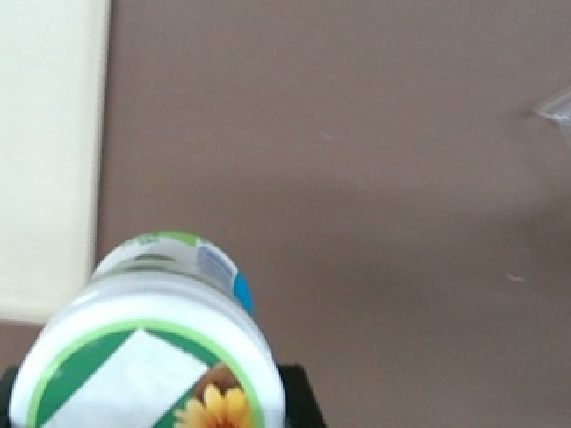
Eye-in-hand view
What distance is the point at (533, 207) from the camera at? -> Approx. 0.506 m.
need distance the point at (243, 37) to the point at (144, 27) -> Approx. 0.067 m.
What's the distance between the point at (350, 146) and the point at (327, 199)? -> Approx. 0.041 m.
Camera-wise, the point at (327, 199) or the point at (106, 332), which is closer? -> The point at (106, 332).
Tell me the distance between the point at (13, 156) and the point at (106, 332). -> Approx. 0.369 m.
i need the depth for the point at (13, 156) -> Approx. 0.454 m.
